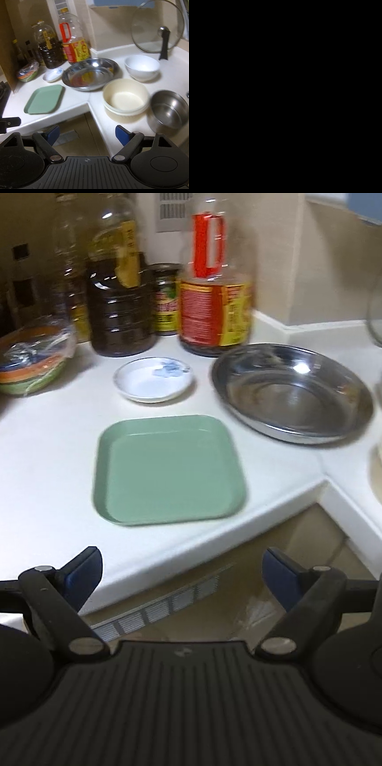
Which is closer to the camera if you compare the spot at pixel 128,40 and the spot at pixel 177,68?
the spot at pixel 177,68
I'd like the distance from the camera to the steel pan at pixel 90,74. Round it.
43 centimetres
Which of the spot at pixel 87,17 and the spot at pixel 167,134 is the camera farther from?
the spot at pixel 87,17
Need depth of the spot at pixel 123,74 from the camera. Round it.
40 centimetres
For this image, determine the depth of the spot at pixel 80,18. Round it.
47 centimetres
